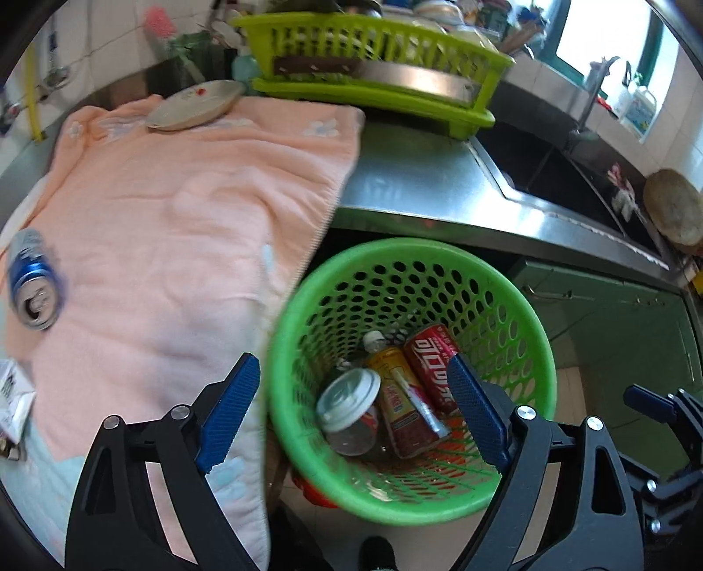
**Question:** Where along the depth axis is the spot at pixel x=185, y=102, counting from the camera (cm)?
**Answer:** 34.5

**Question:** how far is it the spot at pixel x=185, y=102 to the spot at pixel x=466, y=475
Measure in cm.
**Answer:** 68.4

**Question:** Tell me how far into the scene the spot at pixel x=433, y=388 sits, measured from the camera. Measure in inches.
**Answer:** 11.3

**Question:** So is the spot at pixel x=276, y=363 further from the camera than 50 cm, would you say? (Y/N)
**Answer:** N.

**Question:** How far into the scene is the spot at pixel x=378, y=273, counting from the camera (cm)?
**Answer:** 28.5

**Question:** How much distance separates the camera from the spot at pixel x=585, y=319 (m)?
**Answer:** 0.477

